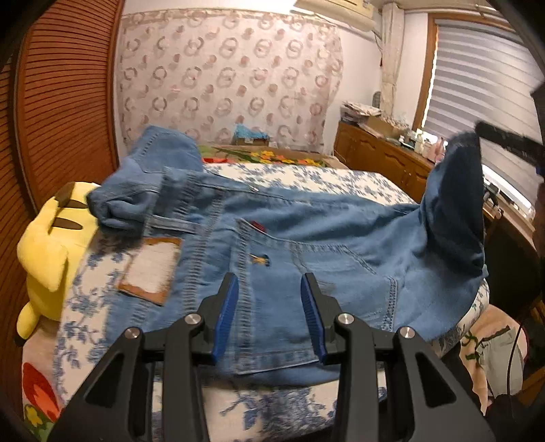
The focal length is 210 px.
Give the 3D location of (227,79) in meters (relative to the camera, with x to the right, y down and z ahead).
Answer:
(-0.413, -1.381, 1.590)

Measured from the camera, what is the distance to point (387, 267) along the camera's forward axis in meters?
0.233

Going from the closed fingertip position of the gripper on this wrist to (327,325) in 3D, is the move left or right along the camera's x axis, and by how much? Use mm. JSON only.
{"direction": "right", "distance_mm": 23}

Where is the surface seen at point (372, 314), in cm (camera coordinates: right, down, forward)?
(9.4, 8.2, 16.5)

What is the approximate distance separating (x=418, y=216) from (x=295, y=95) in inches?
79.26

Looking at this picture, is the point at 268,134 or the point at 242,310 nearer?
the point at 242,310

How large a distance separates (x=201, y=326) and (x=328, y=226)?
0.216 meters

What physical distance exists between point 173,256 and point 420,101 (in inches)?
89.62

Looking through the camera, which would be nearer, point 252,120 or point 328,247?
point 328,247

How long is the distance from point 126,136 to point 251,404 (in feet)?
7.669

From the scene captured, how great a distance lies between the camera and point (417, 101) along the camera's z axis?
1383mm

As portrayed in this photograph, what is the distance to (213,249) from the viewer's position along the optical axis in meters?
0.190

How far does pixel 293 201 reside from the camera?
0.271 m

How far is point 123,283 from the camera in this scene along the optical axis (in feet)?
0.494

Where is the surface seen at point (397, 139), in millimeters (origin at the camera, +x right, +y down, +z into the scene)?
(1153, -782, 1535)

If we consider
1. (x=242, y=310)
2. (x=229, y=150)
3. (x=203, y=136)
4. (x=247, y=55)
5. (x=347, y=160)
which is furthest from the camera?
(x=347, y=160)

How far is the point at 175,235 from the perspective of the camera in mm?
203

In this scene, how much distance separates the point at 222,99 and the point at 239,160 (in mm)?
999

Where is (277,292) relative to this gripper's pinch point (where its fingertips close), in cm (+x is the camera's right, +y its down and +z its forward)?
(0.7, 2.6, 5.4)

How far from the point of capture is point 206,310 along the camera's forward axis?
84 millimetres

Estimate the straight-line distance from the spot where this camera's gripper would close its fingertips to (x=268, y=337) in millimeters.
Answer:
54

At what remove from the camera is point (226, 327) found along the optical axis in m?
0.083

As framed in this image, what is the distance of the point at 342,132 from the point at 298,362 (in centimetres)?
240.7

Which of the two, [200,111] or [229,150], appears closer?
[229,150]

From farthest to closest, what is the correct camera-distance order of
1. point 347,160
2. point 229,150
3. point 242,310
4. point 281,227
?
point 347,160
point 229,150
point 281,227
point 242,310

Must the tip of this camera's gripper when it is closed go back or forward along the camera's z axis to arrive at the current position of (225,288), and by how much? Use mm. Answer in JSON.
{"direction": "back", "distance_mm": 28}

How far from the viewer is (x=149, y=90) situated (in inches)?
55.75
